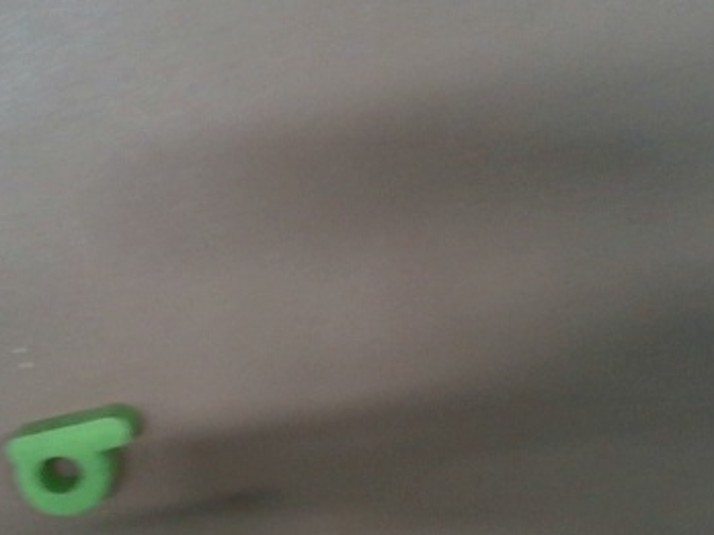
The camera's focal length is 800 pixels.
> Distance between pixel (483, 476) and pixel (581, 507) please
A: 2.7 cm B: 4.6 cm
A: 2.7 cm
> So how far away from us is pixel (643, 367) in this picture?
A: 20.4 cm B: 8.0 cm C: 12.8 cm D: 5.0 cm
A: 20.4 cm
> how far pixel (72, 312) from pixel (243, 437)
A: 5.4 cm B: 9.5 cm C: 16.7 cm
A: 5.4 cm
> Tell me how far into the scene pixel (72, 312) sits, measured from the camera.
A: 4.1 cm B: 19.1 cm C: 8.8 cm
B: 19.1 cm
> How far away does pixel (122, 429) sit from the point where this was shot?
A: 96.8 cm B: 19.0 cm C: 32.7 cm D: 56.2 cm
B: 19.0 cm
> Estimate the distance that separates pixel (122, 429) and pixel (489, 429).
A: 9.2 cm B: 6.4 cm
A: 9.2 cm
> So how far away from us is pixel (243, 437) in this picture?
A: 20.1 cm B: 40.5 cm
A: 20.1 cm
